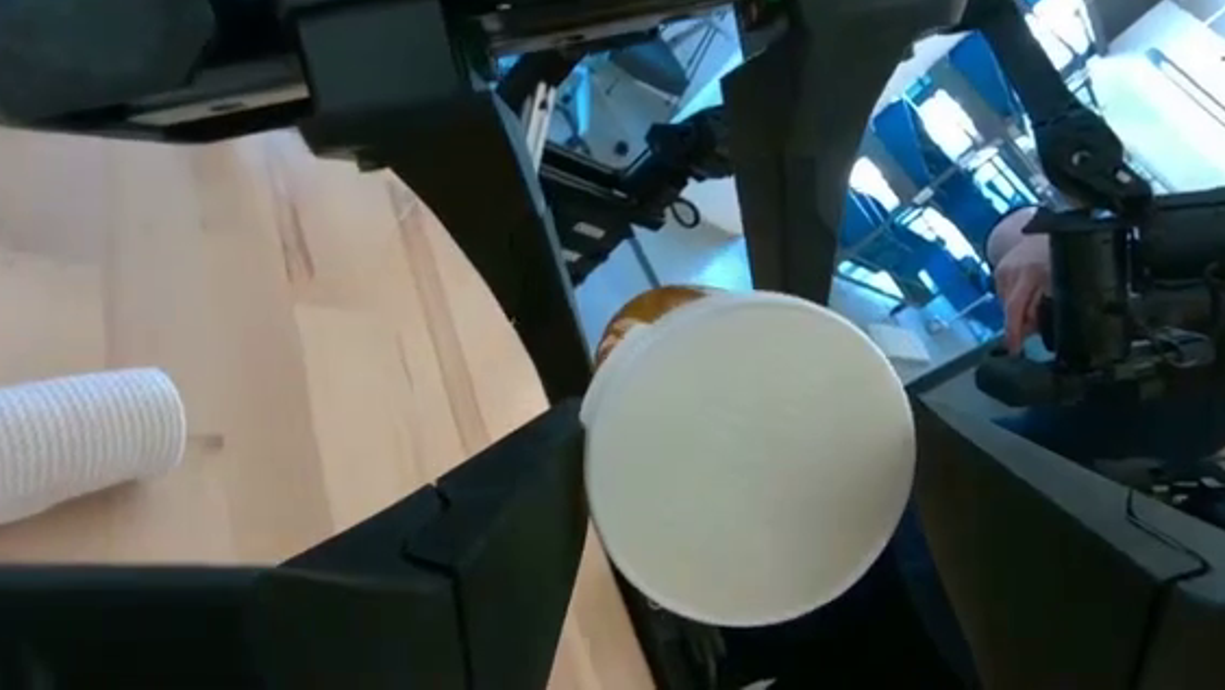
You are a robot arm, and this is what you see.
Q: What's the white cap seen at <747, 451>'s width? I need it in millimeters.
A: Something like 44 mm.
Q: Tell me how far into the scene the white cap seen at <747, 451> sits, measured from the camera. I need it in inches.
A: Estimated at 3.6 in.
